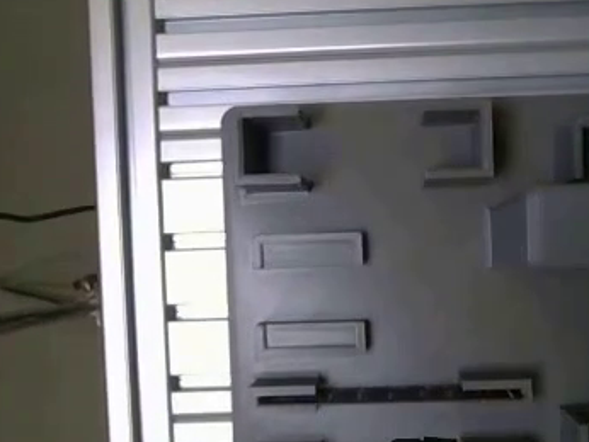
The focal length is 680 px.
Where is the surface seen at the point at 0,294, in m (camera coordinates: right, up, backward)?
(-0.510, -0.132, -1.226)

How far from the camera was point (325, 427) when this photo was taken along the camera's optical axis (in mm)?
357

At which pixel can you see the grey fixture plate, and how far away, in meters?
(421, 276), 0.355 meters

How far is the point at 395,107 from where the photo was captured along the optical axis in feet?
1.191

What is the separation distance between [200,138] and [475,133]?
0.151 meters

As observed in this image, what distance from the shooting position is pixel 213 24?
1.282 ft

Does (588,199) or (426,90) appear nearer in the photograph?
(588,199)

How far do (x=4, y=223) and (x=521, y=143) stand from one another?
3.546 feet

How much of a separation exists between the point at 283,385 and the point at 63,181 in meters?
0.968

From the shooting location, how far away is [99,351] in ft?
3.894

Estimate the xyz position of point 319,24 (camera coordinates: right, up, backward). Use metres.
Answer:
(0.014, 0.107, -0.381)

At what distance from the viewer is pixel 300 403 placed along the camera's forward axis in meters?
0.344

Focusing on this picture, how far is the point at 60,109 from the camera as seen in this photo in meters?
1.225

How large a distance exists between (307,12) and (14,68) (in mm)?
996

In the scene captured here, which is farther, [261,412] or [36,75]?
[36,75]

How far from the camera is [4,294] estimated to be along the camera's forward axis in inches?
48.24

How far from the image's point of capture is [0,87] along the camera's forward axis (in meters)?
1.241
